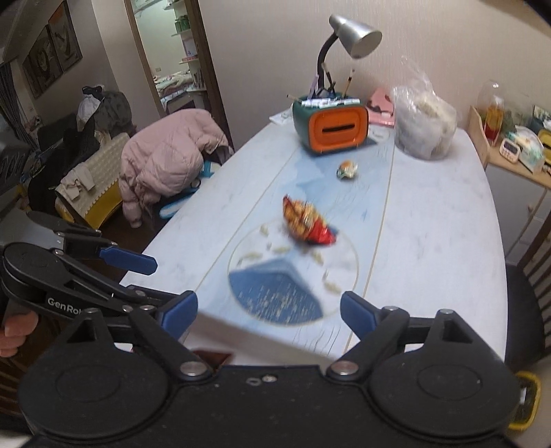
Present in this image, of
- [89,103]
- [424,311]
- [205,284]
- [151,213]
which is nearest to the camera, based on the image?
[424,311]

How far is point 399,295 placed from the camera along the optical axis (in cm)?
39.7

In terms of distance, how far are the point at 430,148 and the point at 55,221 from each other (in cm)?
82.0

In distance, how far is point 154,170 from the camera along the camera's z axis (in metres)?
1.033

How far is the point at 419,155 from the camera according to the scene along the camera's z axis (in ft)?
2.094

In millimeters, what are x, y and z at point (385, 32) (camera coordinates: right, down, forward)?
(450, -791, 690)

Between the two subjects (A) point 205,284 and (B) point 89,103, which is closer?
(A) point 205,284

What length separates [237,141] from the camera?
1.473 m

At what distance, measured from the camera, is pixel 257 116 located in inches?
50.42

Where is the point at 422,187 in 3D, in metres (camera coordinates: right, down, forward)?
(0.390, -0.122, 0.567)

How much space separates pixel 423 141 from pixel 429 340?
2.385 feet

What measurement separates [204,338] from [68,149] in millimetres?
2138

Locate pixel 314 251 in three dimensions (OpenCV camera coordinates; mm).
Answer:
(85, 33, 491)

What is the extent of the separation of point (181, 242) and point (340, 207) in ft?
1.202

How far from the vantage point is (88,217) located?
60.84 inches

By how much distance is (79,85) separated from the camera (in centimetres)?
162.2

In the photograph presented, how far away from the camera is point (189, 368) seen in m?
0.056

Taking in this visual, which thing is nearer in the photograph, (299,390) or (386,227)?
(299,390)

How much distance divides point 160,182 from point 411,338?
114.0cm

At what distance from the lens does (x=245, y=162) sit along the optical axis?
742 millimetres

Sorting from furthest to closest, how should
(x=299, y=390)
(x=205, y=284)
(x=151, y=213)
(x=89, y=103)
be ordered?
(x=89, y=103)
(x=151, y=213)
(x=205, y=284)
(x=299, y=390)

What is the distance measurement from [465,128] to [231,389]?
119.2 cm

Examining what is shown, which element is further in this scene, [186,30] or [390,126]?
[186,30]
